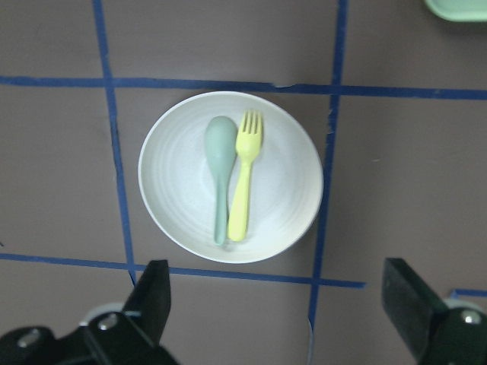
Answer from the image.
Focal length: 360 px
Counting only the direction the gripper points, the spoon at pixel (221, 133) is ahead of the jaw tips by 23 cm.
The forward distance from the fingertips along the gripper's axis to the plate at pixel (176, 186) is 25 cm.
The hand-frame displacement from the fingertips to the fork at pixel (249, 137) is 2 cm to the left, 4 cm up and 23 cm forward.
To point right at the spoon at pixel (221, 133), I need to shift 5 cm to the left and 4 cm up.
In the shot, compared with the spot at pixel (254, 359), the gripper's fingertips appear higher.
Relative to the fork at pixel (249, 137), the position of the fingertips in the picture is lower.
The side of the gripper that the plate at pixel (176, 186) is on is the left.
